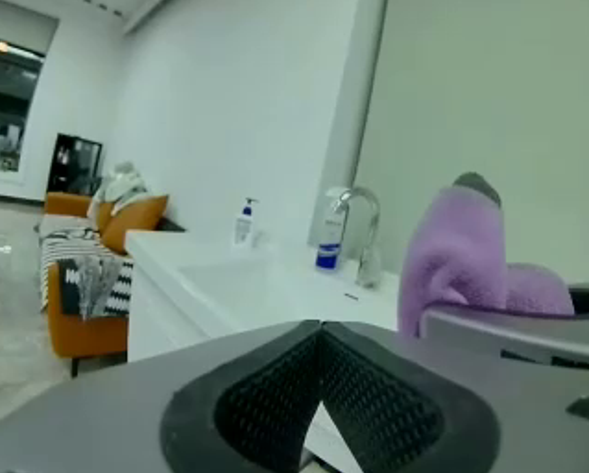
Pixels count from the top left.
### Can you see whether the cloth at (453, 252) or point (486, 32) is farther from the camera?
The more distant is point (486, 32).

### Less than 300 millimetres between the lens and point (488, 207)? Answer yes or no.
yes

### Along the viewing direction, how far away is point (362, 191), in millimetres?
Approximately 660 millimetres.

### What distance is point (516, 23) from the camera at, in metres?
Depth: 0.587 metres.

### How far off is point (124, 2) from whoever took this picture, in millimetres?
It's roughly 2577 millimetres from the lens.

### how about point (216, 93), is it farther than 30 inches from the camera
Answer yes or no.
yes

